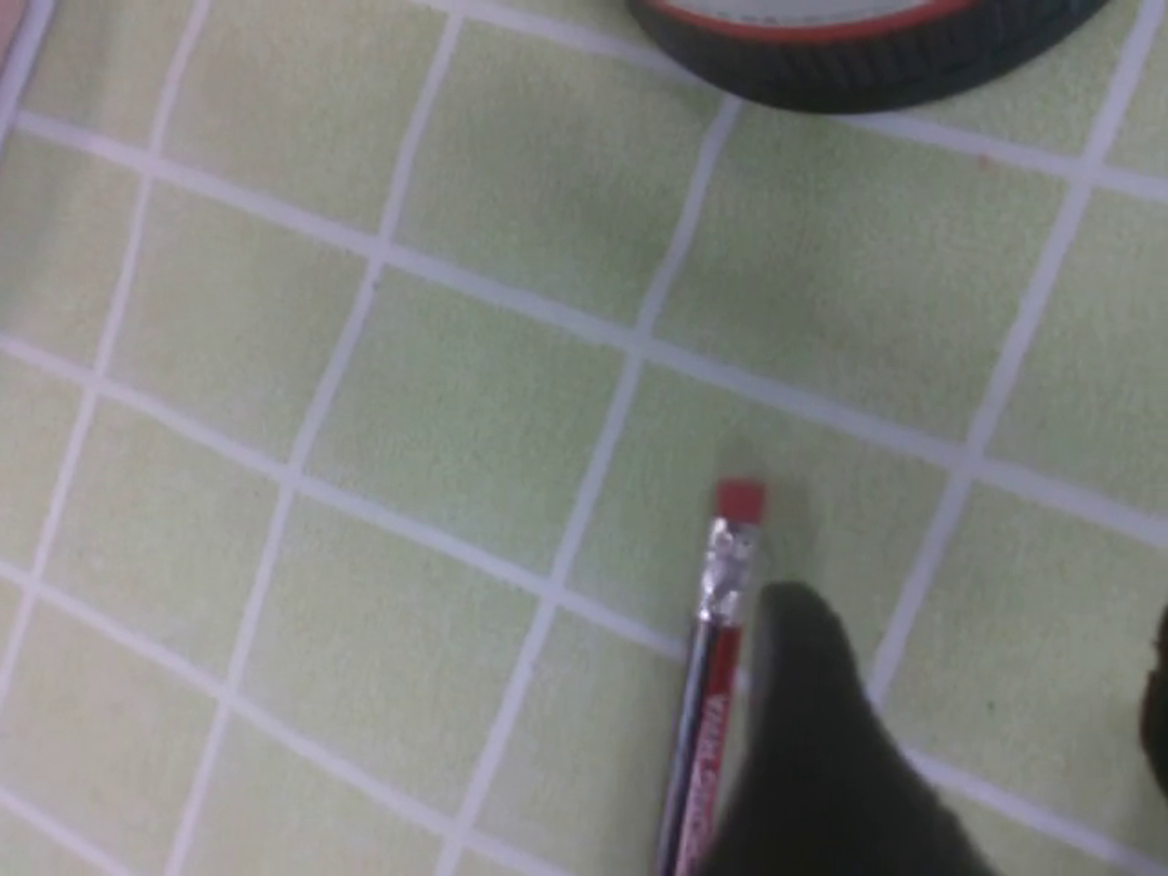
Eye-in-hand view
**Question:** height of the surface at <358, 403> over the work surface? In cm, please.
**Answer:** ~0.0 centimetres

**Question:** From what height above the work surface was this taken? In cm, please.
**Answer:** ~16.0 centimetres

